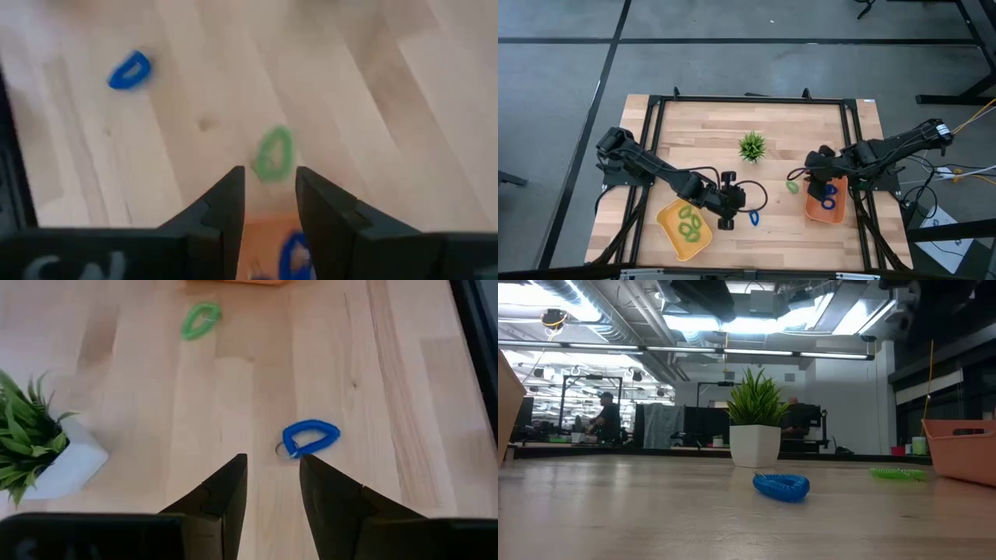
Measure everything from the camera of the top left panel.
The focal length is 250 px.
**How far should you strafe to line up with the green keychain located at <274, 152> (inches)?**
0.7 in right

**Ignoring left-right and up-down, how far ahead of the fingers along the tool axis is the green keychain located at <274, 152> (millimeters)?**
158 mm

